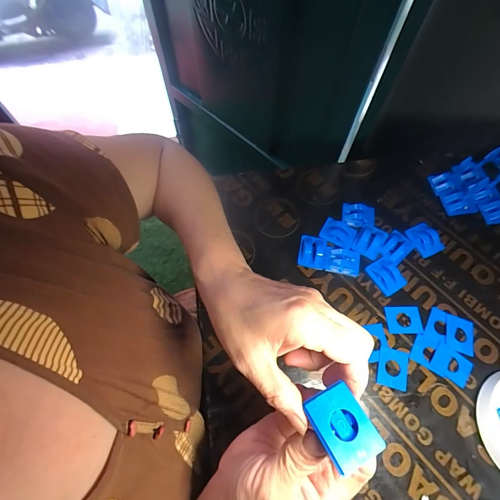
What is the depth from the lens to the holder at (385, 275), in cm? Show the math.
Edge pixels: (375, 261), (396, 292)
True size parallel to the image plane ≈ 4.7 cm
Size in the image = √((396 − 375)² + (292 − 261)²) = 37 px
Focal length ≈ 300 px
Depth = focal length × true size / size in the image = 300 × 4.7 / 37 = 38.1 cm
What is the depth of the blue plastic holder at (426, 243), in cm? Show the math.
Edge pixels: (414, 225), (436, 253)
True size parallel to the image plane ≈ 4.7 cm
Size in the image = √((436 − 414)² + (253 − 225)²) = 36 px
Depth = focal length × true size / size in the image = 300 × 4.7 / 36 = 39.2 cm
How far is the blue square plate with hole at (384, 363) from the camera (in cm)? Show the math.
Edge pixels: (392, 348), (392, 388)
True size parallel to the image plane ≈ 4.5 cm
Size in the image = 388 − 348 = 40 px
Depth = focal length × true size / size in the image = 300 × 4.5 / 40 = 33.8 cm
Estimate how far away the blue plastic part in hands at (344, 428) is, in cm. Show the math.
Edge pixels: (321, 390), (365, 464)
True size parallel to the image plane ≈ 5.4 cm
Size in the image = √((365 − 321)² + (464 − 390)²) = 86 px
Depth = focal length × true size / size in the image = 300 × 5.4 / 86 = 18.8 cm
